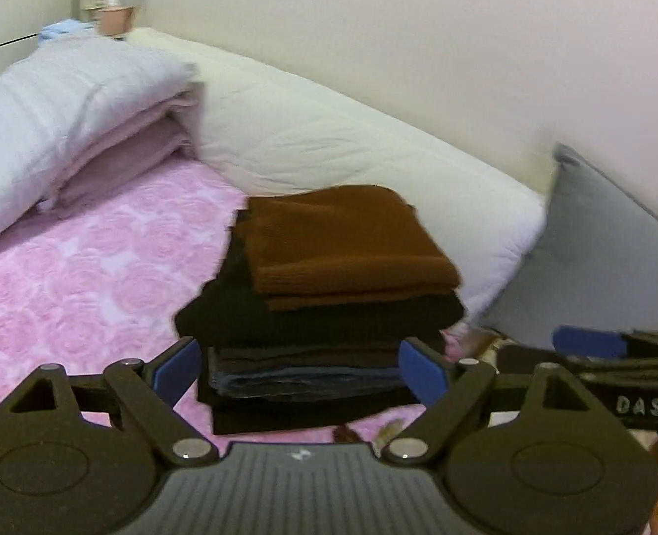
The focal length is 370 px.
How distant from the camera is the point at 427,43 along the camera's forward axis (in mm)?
701

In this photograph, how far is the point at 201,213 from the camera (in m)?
0.764

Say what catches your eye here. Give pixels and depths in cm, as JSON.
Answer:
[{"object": "pink rose-print bedspread", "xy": [60, 294], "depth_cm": 53.5}]

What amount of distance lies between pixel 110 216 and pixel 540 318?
3.047 feet

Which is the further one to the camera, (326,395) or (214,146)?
(214,146)

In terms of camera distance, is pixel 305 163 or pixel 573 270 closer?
pixel 573 270

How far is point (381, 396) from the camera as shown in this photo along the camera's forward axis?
1.683 feet

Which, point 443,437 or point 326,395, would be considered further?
point 326,395

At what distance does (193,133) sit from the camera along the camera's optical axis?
86.0 centimetres

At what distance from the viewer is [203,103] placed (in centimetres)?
80.8

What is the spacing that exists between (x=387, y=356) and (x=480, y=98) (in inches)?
23.80

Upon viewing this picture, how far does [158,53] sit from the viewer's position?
27.86 inches

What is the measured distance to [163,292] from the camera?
602 millimetres

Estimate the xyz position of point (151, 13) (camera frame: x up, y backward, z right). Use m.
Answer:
(0.975, -1.048, -0.664)

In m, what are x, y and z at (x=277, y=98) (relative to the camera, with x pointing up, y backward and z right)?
(0.376, -0.760, -0.112)

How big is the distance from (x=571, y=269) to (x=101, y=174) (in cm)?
100.7

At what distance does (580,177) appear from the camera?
0.560 metres

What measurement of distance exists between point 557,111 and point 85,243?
1.023m
